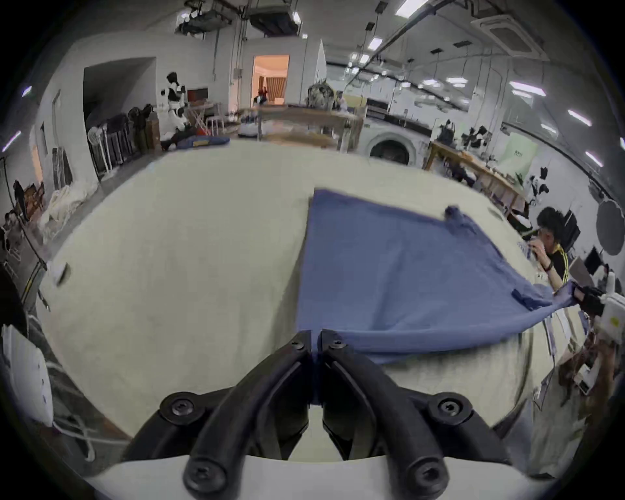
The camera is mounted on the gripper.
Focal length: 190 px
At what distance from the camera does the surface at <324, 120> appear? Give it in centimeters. Approximately 128.3 centimeters.
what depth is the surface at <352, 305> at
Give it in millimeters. Approximately 272 millimeters.
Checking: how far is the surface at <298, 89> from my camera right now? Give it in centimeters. Approximately 430.7 centimeters.
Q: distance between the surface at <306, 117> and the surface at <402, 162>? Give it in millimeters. Approximately 897 millimeters.
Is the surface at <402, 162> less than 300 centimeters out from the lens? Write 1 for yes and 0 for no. 1
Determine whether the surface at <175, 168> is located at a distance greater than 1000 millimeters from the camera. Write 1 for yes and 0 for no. 0
